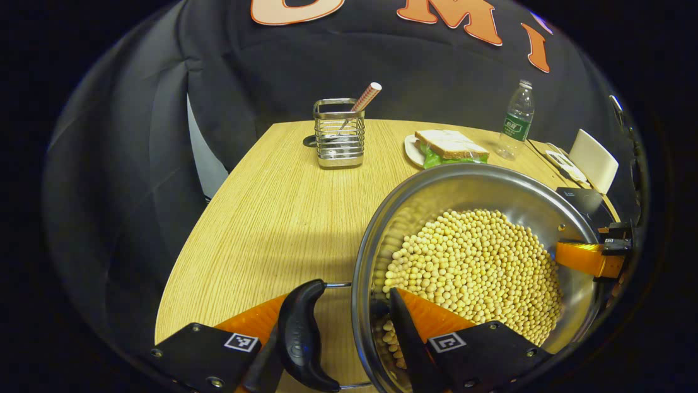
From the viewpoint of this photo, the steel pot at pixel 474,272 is 15 centimetres away.
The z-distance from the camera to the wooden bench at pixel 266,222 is 22 centimetres.
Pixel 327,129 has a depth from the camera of 29 centimetres.
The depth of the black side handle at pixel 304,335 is 8 centimetres.
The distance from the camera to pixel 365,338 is 8 centimetres.
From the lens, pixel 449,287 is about 14 centimetres away.
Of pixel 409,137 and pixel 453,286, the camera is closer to pixel 453,286.
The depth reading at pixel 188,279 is 15 centimetres.
